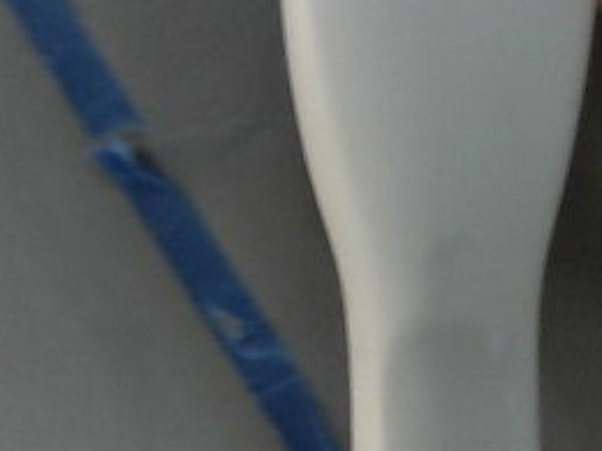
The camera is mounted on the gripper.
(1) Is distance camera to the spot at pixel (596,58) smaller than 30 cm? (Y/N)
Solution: Y
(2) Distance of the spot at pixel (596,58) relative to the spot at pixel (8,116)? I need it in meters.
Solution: About 0.109 m
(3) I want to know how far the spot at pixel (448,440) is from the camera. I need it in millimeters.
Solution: About 128 mm
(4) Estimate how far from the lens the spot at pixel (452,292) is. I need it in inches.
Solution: About 5.1 in
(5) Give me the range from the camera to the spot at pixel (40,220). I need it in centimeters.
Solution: About 21.0 cm
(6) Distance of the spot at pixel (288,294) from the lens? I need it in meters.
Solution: About 0.199 m
